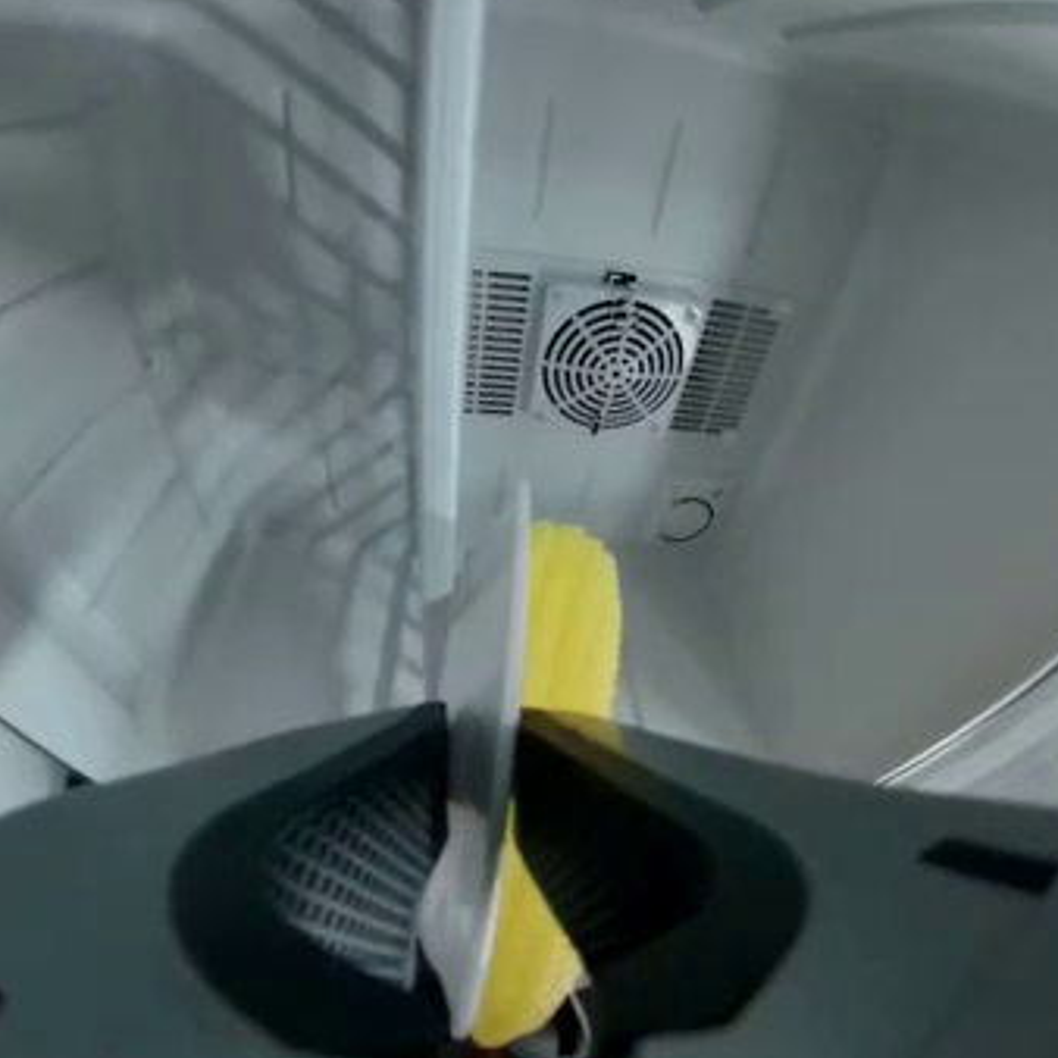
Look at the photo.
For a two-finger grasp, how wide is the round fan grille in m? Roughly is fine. 0.08 metres
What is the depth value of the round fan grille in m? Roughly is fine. 0.25 metres
